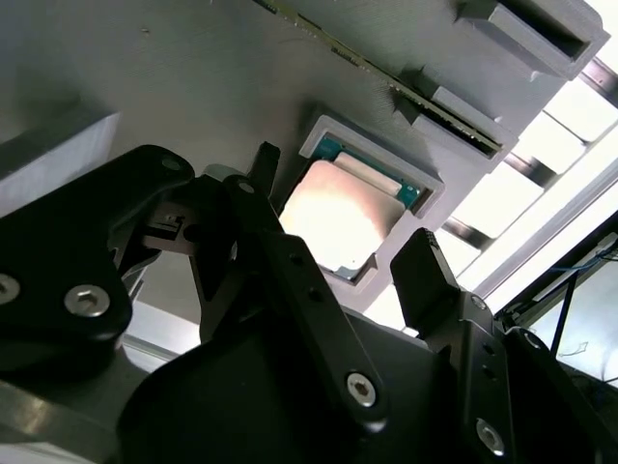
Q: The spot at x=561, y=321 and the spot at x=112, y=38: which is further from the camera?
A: spot at x=561, y=321
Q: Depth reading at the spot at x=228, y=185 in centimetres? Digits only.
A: 11.1
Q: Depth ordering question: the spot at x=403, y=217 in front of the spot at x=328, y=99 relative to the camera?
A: No.
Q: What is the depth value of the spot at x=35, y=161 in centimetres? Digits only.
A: 10.9
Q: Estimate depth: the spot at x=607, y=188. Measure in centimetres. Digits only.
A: 17.0
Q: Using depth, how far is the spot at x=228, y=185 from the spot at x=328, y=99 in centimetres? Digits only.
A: 5.9
